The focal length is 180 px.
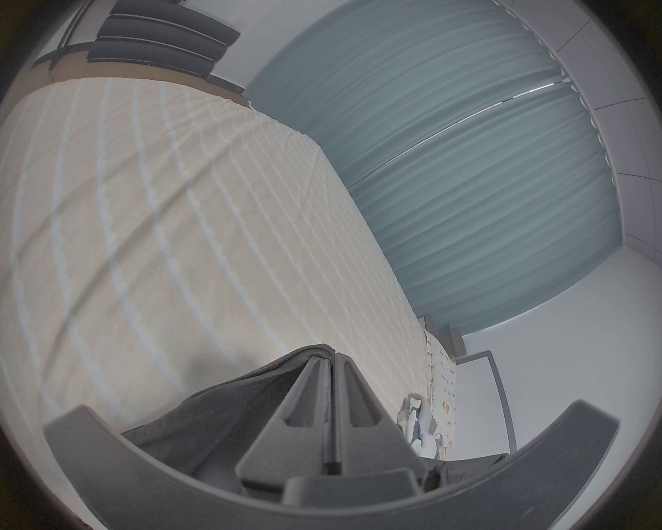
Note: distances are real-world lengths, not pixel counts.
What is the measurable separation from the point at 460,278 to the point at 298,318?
1.471 meters

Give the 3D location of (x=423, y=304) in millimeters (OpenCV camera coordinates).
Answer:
(841, 357, 1488)

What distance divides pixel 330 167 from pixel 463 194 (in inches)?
38.25

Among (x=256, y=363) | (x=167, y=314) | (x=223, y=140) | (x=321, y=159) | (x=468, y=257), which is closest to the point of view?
(x=167, y=314)

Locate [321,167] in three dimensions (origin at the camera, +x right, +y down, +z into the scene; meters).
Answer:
(-0.047, -0.509, 0.869)

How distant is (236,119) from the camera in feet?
1.411

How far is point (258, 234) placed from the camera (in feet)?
1.143

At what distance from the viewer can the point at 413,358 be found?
0.797m

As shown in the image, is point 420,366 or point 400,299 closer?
point 420,366

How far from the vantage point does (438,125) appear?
0.949m

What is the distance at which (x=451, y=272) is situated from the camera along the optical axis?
129.5cm

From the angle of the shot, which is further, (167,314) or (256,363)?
(256,363)

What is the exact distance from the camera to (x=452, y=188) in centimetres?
108.4

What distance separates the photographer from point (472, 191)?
1028 millimetres

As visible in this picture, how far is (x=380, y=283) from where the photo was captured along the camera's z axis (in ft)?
2.725

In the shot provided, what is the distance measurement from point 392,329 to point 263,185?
0.716 metres

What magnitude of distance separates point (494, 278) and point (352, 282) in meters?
1.402

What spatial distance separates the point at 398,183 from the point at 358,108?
683 mm

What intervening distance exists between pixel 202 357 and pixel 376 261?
860 millimetres

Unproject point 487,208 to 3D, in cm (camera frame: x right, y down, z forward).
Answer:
(115.4, -41.7, 101.9)

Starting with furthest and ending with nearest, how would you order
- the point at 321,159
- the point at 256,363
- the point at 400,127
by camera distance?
the point at 400,127 → the point at 321,159 → the point at 256,363

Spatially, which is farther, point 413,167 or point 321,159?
point 413,167

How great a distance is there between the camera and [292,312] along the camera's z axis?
339 mm
